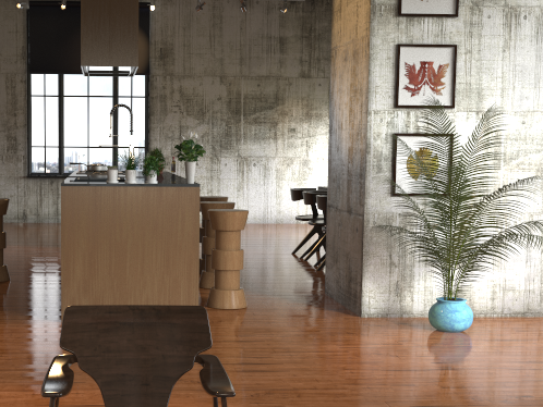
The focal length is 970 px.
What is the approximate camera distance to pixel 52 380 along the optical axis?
4234 millimetres

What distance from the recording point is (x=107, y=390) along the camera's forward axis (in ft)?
14.9

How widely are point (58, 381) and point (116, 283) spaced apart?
14.5 feet

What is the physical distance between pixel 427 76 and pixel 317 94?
37.1 feet

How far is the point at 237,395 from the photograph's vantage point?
243 inches

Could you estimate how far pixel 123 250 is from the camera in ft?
28.2

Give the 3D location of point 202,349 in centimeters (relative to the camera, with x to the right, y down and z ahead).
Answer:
(-34, 72, 469)

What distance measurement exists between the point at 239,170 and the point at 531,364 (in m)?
13.2

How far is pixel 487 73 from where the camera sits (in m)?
9.30

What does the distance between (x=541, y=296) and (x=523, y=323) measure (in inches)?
20.1

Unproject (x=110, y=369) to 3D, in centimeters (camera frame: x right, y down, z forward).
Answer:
(-78, 81, 461)

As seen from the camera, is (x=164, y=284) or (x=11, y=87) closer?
(x=164, y=284)

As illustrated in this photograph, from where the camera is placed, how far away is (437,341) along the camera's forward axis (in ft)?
26.9

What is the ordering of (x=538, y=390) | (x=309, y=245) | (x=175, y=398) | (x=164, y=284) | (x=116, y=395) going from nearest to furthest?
(x=116, y=395), (x=175, y=398), (x=538, y=390), (x=164, y=284), (x=309, y=245)

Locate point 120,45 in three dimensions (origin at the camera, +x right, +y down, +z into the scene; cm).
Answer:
(-174, -183, 1110)

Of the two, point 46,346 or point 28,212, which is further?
point 28,212

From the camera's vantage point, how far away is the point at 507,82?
368 inches

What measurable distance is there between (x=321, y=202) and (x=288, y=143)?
821cm

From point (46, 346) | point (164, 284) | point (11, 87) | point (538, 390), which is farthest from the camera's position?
point (11, 87)

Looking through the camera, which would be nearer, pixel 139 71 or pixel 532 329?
pixel 532 329

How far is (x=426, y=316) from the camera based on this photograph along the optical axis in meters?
9.35

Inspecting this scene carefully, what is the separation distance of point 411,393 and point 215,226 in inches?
141

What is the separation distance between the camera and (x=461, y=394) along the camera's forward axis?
6417 mm
